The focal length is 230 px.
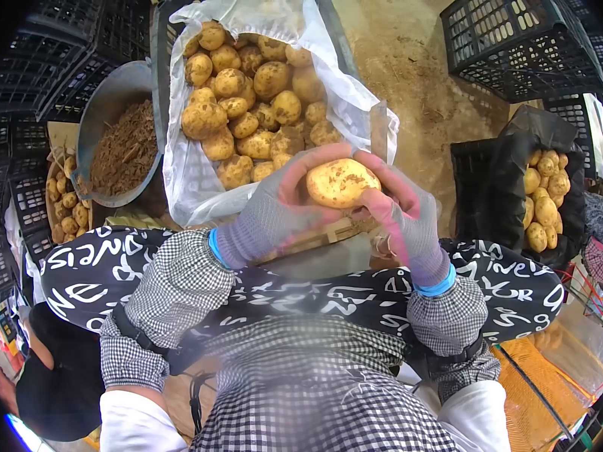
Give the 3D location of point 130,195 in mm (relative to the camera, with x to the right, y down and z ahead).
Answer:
(-440, -79, 475)

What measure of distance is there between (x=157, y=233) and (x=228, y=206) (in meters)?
0.16

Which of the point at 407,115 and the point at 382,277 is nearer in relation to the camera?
the point at 382,277

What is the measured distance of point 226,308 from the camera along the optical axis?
0.32 m

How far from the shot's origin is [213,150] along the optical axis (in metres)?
0.45

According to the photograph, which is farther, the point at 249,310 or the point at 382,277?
the point at 382,277

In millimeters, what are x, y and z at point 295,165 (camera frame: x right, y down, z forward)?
(-6, -58, 215)

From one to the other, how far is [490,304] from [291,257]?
380 mm

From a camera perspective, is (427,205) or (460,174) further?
(460,174)

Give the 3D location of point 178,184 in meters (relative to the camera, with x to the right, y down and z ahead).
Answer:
(-0.206, -0.070, 0.346)

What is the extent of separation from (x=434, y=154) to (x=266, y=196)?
60.2cm

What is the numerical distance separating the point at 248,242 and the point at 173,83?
35.4cm

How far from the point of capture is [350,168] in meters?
0.21

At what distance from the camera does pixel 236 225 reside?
0.23 metres

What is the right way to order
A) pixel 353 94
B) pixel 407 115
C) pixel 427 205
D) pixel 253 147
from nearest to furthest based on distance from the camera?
pixel 427 205
pixel 353 94
pixel 253 147
pixel 407 115

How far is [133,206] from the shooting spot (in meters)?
0.57

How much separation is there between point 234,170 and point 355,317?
40.3 centimetres

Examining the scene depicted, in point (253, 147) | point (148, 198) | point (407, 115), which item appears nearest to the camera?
point (253, 147)

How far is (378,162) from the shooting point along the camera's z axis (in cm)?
23.2

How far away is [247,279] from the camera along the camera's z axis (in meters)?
0.37

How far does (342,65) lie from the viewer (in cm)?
30.1

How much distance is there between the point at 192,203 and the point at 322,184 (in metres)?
0.24

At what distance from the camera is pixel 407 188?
214 millimetres
